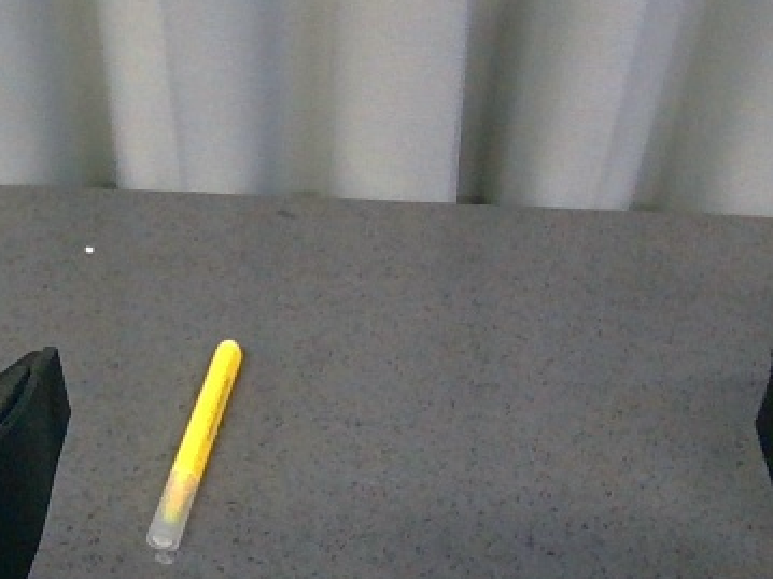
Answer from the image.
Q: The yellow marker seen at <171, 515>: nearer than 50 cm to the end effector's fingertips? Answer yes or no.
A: Yes.
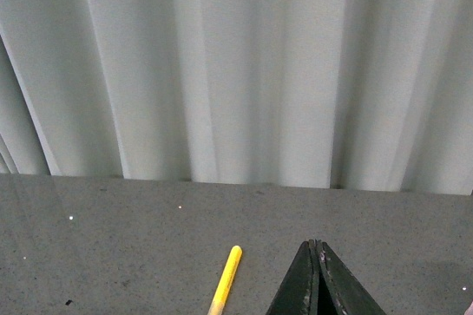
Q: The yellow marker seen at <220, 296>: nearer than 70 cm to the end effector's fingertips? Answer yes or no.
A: Yes.
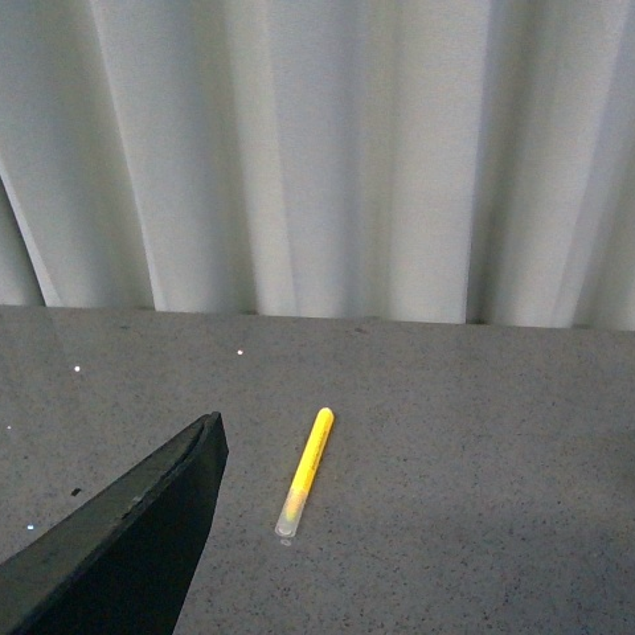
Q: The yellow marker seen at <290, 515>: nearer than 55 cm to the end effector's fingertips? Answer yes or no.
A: Yes.
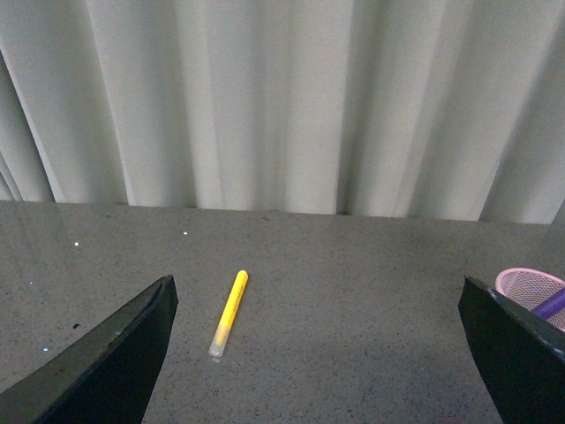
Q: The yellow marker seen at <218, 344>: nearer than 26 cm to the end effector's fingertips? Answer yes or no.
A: No.
